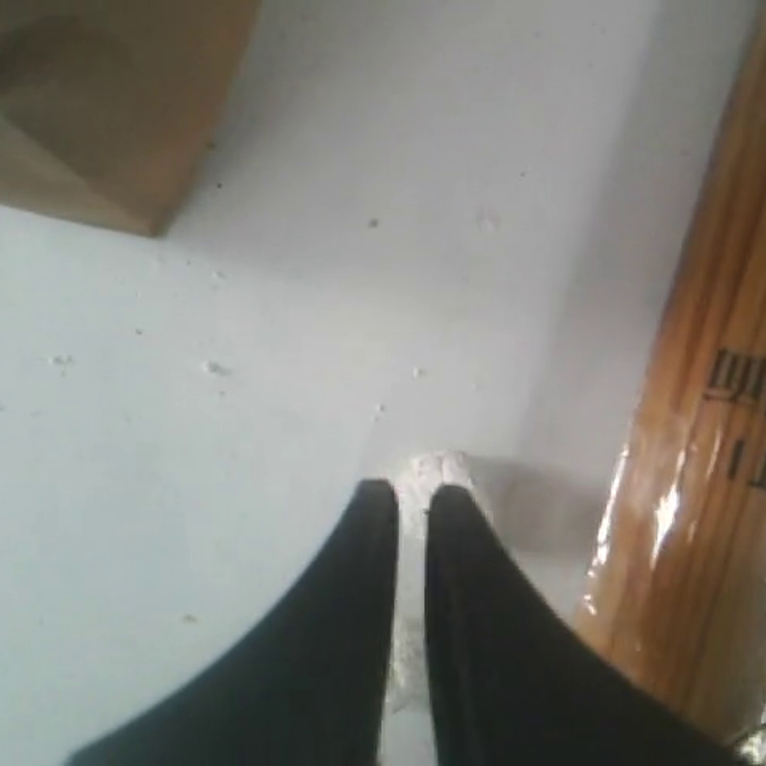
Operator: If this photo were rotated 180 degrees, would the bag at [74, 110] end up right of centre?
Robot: yes
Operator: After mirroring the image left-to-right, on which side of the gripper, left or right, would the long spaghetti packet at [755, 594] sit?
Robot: left
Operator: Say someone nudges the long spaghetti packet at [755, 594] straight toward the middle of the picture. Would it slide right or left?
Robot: left
